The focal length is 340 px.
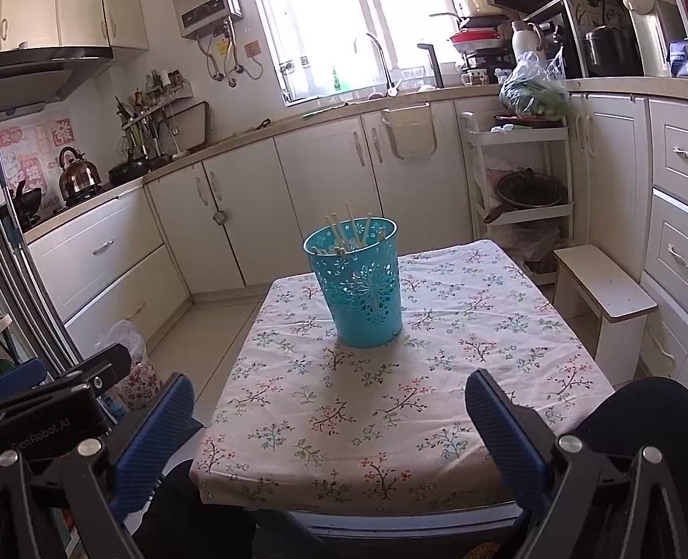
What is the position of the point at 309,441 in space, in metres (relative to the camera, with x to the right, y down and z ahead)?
(-0.037, 0.180, 0.341)

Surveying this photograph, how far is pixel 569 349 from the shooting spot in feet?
1.14

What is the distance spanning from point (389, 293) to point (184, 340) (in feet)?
4.29

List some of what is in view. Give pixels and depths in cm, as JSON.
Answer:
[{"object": "floral tablecloth", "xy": [439, 353], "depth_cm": 43.0}, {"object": "turquoise holder", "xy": [366, 294], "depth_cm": 43.2}]

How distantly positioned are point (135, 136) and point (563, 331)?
7.404 feet

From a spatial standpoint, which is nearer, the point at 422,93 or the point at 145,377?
the point at 145,377

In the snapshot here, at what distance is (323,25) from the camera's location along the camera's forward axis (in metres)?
1.48

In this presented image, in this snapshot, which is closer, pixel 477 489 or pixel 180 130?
pixel 477 489

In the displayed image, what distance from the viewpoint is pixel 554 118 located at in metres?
0.82

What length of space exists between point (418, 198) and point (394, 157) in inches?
7.56

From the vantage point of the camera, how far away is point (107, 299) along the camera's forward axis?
45.28 inches

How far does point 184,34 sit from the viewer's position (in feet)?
4.43

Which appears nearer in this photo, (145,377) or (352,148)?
(145,377)

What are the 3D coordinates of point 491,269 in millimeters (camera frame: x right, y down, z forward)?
(273, -19, 577)

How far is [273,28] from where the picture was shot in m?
1.49

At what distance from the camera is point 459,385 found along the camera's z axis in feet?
1.20

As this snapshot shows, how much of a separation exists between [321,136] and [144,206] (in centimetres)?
94.3

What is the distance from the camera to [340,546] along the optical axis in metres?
0.56
